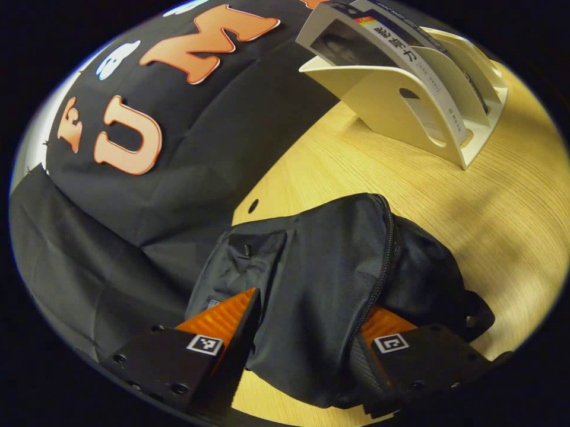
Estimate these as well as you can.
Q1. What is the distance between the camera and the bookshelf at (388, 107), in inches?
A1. Roughly 6.7 in.

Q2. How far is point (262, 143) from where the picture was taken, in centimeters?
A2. I'd estimate 60.7 cm.

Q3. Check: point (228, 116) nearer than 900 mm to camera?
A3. yes

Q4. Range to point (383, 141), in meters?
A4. Roughly 0.272 m.

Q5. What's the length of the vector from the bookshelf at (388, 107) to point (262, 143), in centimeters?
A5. roughly 49.8 cm

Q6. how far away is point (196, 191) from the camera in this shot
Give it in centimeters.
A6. 69.3 cm.

